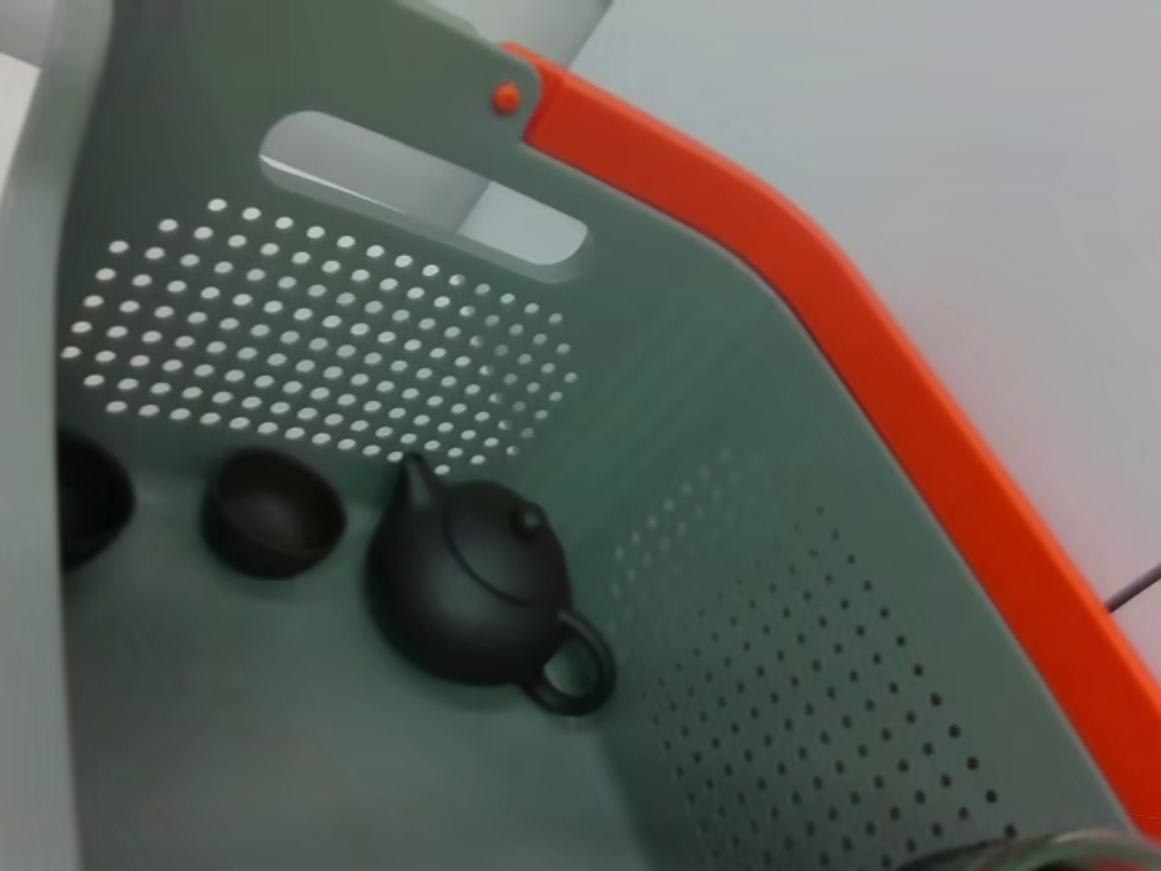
In this image, is the dark teapot narrower than 5 cm?
[a] Yes
[b] No
b

How wide is the small dark cup, so I know how far to open the claw?
[a] 4 cm
[b] 2 cm
a

Checking: how far is the small dark cup from my camera right now?
[a] 20 cm
[b] 6 cm
[c] 11 cm
[d] 37 cm
d

How far does the dark teapot lie from the point of view of this shot?
[a] 70 cm
[b] 134 cm
[c] 36 cm
c

